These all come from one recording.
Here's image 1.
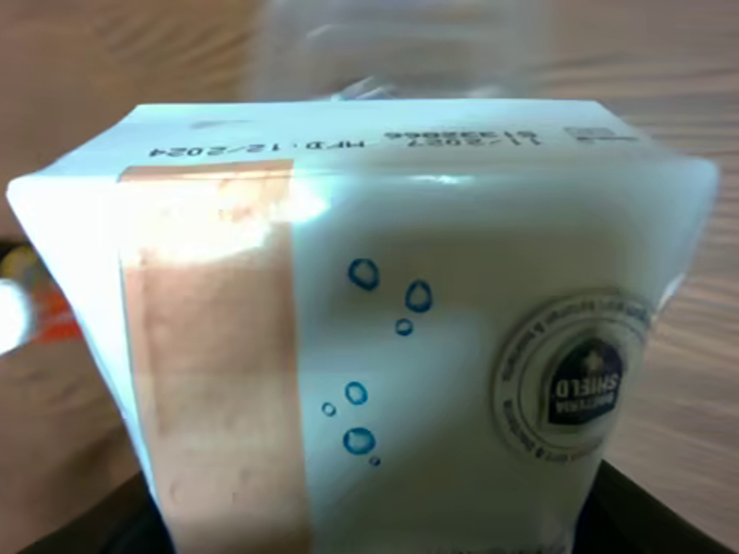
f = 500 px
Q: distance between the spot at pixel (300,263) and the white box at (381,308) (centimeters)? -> Somewhere around 1.0 cm.
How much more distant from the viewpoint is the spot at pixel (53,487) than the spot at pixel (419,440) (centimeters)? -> 35.0 cm behind.
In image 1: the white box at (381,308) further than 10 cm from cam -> no
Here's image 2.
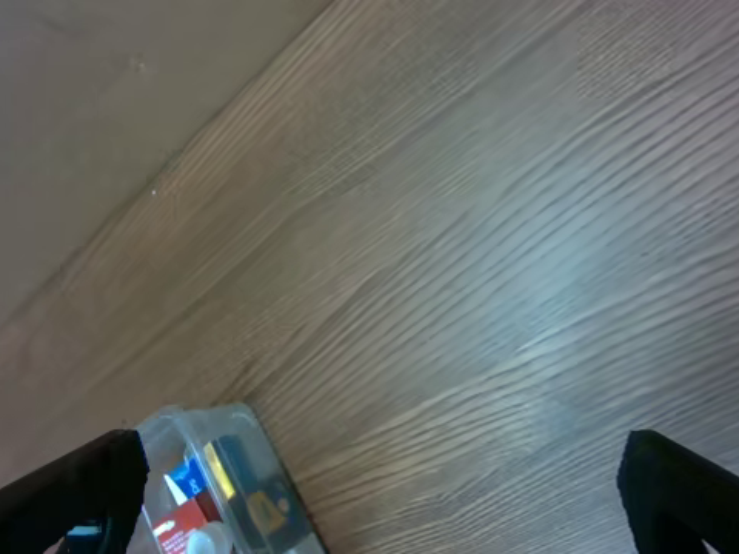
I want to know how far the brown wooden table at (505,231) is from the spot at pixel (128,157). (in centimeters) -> My estimate is 42.0 cm.
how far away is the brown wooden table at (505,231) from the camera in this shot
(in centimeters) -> Looks like 40.9 cm.
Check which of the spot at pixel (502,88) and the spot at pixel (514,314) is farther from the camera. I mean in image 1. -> That's the spot at pixel (502,88).
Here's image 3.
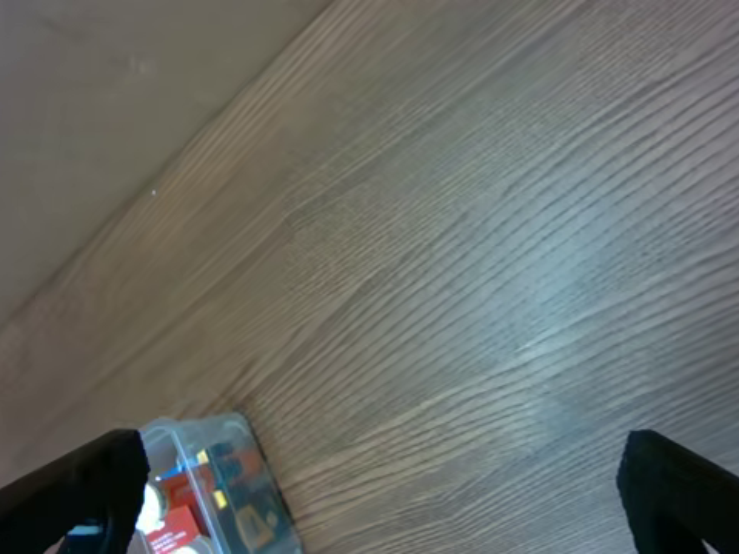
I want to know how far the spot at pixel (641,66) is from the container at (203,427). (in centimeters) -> Around 47.4 cm.
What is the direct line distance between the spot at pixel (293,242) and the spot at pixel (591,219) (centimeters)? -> About 27.6 cm.
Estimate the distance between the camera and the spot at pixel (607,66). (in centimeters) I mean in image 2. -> Depth: 37.8 cm.
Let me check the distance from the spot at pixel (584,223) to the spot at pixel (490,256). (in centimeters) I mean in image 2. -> About 7.6 cm, straight-line.
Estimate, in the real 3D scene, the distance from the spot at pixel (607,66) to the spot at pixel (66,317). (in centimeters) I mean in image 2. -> Around 68.2 cm.
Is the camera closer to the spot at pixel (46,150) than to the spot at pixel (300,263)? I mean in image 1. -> no
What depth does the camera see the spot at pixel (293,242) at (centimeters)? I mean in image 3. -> I'd estimate 50.3 cm.
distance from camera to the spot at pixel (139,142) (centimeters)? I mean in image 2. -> Its depth is about 54.6 cm.
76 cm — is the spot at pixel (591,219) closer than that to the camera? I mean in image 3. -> yes
